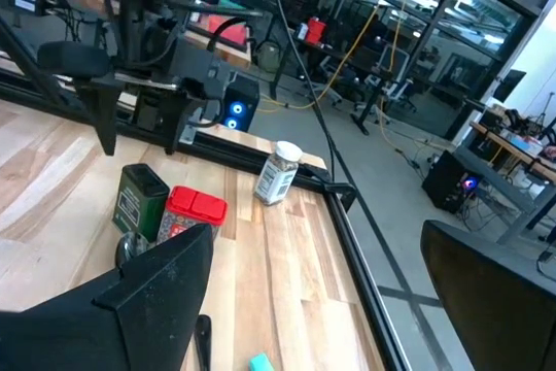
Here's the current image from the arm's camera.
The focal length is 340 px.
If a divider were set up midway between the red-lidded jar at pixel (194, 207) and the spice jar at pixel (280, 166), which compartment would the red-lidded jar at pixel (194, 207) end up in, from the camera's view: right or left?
Left
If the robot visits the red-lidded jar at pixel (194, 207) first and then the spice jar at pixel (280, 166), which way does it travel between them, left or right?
Right
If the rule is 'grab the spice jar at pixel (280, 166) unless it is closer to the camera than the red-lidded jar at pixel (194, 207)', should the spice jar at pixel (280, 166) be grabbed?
Yes
